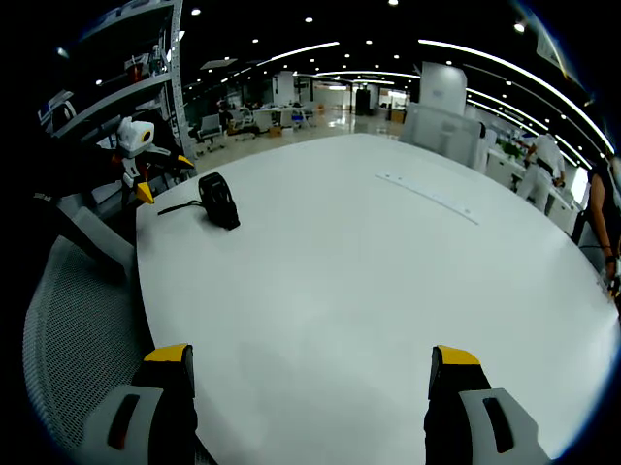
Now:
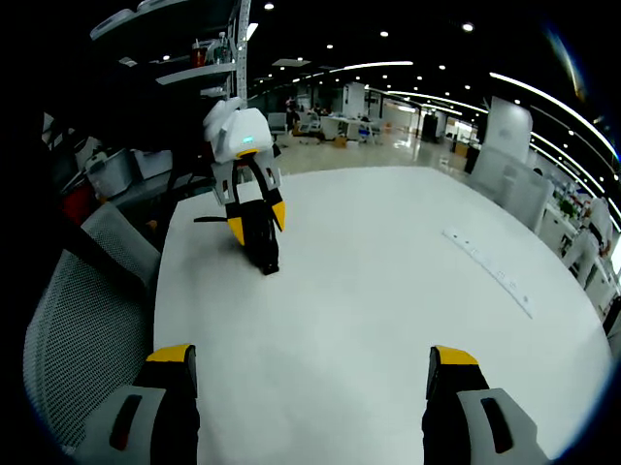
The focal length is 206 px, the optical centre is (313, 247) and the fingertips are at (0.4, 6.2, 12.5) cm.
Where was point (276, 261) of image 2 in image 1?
[237, 219]
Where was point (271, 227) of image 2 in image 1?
[227, 189]
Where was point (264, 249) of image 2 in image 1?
[224, 210]
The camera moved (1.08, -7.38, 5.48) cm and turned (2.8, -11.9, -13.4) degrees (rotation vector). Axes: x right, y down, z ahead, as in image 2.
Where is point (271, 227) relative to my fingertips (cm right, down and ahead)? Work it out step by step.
Same point in image 1: (227, 189)
Lens distortion: too large to triangulate
Depth by eye ≈ 29.6 cm
Right of the camera ≈ -6.2 cm
Down from the camera ≈ -3.0 cm
From the fingertips = (right, down, depth) − fingertips = (-6.2, -3.0, 29.6) − (0.4, 6.2, 12.5) = (-6.6, -9.2, 17.1) cm
Is that point where the fingertips would close? no
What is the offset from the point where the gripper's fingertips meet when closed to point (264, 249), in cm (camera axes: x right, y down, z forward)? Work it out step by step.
Same point in image 1: (224, 210)
Lens distortion: too large to triangulate
Depth by eye ≈ 29.8 cm
Right of the camera = (x − centre x) × depth / focal length = (264 − 313) × 29.8 / 206 = -7.1 cm
Down from the camera = (y − centre y) × depth / focal length = (249 − 247) × 29.8 / 206 = 0.3 cm
From the fingertips = (right, down, depth) − fingertips = (-7.1, 0.3, 29.8) − (0.4, 6.2, 12.5) = (-7.5, -5.9, 17.3) cm
Is that point where the fingertips would close? no
